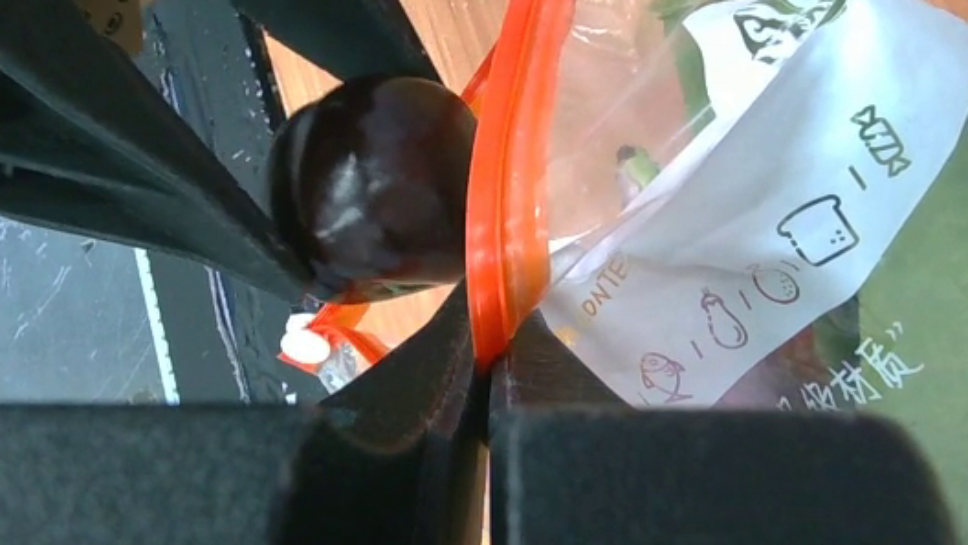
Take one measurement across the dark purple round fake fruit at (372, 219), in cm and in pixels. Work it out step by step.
Real size ≈ 5.5 cm
Edge pixels: (372, 77), (372, 300)
Size in the image = 300 - 77 = 223 px
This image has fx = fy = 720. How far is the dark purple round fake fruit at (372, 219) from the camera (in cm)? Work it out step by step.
Distance = focal length * real size / size in the image = 720 * 5.5 / 223 = 17.8 cm
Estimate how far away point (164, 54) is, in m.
0.45
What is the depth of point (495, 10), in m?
0.34
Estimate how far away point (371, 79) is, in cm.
17.7
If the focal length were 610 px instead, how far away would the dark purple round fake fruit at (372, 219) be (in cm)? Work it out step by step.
Distance = focal length * real size / size in the image = 610 * 5.5 / 223 = 15.0 cm
